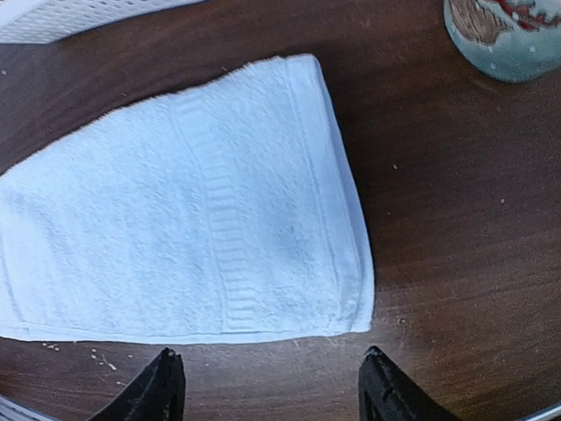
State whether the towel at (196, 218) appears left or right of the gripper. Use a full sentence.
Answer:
To bring the tool in line with the towel at (196, 218), nudge it left.
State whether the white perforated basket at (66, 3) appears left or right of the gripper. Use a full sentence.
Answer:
To bring the tool in line with the white perforated basket at (66, 3), nudge it left.
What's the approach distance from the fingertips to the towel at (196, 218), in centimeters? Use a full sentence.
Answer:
Counting only the direction the gripper points, the towel at (196, 218) is ahead of the jaw tips by 10.3 centimeters.
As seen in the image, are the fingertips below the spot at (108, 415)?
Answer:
No.
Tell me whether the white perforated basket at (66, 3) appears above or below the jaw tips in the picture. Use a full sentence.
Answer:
In the picture, the white perforated basket at (66, 3) is above the jaw tips.
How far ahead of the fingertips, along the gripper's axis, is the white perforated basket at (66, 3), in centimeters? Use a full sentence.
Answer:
Depth-wise, along the approach, the white perforated basket at (66, 3) lies in front of the fingers by 11.4 centimeters.
